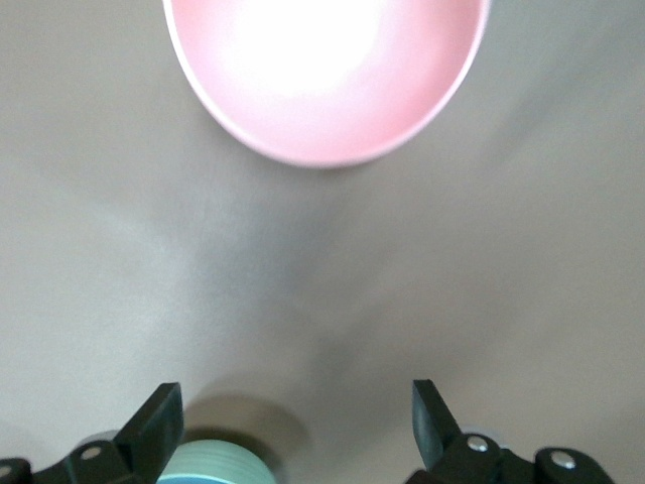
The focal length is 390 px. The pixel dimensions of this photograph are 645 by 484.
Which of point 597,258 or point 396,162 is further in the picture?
point 597,258

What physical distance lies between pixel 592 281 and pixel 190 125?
29.0 cm

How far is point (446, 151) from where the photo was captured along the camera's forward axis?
0.239m

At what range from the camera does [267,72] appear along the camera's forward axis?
0.211 metres

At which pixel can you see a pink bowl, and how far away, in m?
(323, 72), 0.216 m

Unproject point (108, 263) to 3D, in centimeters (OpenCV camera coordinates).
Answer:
(-15.9, 1.5, 28.5)

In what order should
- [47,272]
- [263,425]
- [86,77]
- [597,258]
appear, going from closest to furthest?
[86,77] → [597,258] → [47,272] → [263,425]

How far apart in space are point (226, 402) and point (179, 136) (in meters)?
0.228

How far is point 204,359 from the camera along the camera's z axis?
0.320m

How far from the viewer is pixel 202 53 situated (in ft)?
0.609

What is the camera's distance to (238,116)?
0.592 ft

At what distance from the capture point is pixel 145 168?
253mm

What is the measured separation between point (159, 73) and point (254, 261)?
132 millimetres

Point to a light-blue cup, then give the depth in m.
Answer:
(211,466), 0.311 m

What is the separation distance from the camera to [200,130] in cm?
24.0

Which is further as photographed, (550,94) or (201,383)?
(201,383)

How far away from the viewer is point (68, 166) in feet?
0.835

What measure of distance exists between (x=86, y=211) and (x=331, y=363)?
0.699ft

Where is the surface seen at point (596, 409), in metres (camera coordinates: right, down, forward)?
(0.225, 0.138, 0.321)
